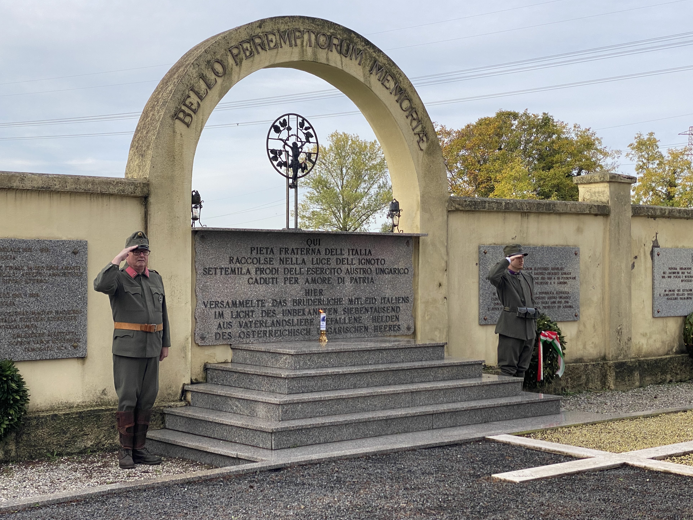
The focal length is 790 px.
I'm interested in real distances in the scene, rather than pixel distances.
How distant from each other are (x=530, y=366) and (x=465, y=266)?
148cm

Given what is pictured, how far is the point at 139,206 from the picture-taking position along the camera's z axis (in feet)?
24.8

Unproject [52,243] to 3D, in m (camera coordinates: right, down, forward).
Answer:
(-2.62, -0.14, 7.04)

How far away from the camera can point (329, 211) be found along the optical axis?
38787mm

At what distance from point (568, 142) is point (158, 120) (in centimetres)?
3653

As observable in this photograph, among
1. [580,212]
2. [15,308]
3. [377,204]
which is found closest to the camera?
[15,308]

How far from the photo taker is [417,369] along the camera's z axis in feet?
26.0

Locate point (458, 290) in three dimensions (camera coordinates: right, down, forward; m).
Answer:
(1.40, 0.38, 9.80)

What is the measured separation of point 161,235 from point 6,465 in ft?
8.05

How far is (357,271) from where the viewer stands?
902 centimetres

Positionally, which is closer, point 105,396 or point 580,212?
point 105,396

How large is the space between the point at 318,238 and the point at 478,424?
105 inches

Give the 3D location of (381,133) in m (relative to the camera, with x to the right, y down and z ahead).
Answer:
(0.43, -1.54, 9.61)

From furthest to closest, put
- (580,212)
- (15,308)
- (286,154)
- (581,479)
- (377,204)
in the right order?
(377,204) > (580,212) > (286,154) > (15,308) > (581,479)

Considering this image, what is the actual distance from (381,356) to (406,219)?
7.36ft

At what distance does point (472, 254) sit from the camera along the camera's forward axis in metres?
9.92

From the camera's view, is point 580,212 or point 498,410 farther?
point 580,212

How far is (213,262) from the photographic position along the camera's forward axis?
8.01m

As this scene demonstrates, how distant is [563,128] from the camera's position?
4240 centimetres

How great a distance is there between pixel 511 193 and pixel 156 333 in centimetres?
3159

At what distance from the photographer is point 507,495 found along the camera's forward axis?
5.12m

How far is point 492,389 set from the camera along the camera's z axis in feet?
26.6

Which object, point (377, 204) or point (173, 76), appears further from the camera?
point (377, 204)
